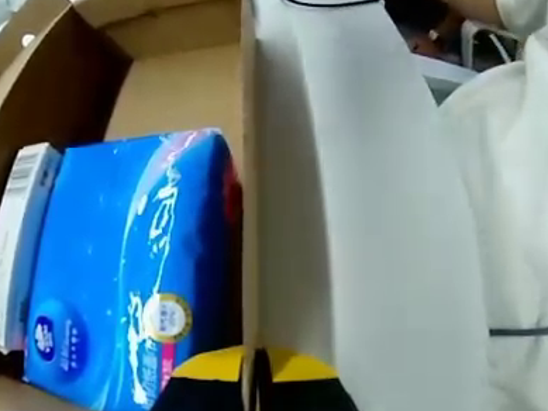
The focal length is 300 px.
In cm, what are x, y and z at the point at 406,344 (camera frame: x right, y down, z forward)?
(7.7, 7.7, 14.4)

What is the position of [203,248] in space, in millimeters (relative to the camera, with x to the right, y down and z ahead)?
(-29, 18, 119)

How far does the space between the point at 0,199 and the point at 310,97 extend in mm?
225

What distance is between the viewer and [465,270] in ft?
0.52

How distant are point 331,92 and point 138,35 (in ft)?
0.59

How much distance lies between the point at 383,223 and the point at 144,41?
0.825 feet

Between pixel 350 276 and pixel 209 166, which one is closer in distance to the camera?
pixel 209 166

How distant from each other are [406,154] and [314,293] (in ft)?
0.38

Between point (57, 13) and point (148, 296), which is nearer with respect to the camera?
point (148, 296)

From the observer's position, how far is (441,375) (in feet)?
0.44

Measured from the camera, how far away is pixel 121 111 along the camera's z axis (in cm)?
22.0

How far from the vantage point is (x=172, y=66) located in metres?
0.24

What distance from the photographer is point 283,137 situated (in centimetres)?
20.2

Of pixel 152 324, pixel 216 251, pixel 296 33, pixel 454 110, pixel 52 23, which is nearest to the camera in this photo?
pixel 152 324

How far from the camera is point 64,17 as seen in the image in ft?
0.53

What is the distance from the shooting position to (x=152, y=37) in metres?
0.22

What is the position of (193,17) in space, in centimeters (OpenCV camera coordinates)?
(-6.4, -16.3, 21.2)

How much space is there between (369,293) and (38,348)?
0.18 m

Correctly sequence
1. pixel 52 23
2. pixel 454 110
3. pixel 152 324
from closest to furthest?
pixel 152 324 < pixel 52 23 < pixel 454 110

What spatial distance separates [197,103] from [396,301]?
195 mm

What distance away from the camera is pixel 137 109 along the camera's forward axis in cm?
21.9

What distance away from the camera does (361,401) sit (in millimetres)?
133

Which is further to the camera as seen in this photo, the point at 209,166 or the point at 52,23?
the point at 52,23
